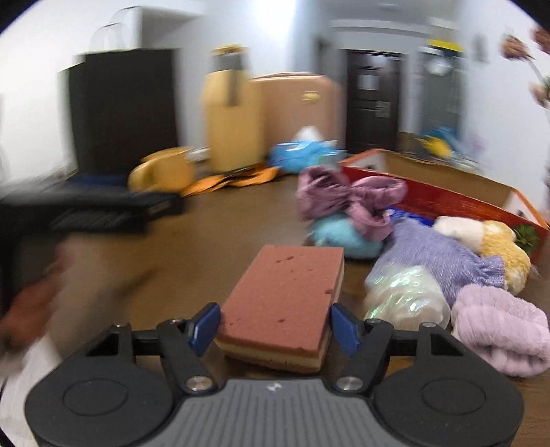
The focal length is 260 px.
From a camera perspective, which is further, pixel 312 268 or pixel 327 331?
pixel 312 268

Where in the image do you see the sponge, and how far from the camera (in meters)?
[285,296], 0.144 meters

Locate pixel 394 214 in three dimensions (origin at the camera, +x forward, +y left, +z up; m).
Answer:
(0.300, -0.151, 0.043)

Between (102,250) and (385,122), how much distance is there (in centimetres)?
481.1

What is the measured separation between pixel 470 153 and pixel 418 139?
76.4 cm

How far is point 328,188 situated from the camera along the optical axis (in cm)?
26.4

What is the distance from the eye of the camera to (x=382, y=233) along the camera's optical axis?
23.7cm

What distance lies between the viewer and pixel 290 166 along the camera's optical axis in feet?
1.745

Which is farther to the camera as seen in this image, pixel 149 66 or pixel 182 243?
pixel 149 66

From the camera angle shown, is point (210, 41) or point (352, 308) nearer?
point (352, 308)

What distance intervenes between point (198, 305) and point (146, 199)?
113 millimetres

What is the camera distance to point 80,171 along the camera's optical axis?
0.397 metres

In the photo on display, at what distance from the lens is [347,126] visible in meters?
4.281

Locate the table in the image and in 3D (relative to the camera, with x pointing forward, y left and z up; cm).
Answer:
(223, 224), at (34.2, 7.1, 3.3)

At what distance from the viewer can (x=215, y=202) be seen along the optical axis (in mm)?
414

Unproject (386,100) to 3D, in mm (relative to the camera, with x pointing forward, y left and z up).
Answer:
(3695, -1975, 2642)

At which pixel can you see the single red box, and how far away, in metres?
(457, 197), 0.266 metres

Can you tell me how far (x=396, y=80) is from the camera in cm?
341.8

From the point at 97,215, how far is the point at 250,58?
126.32 inches

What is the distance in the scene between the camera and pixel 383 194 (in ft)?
0.799
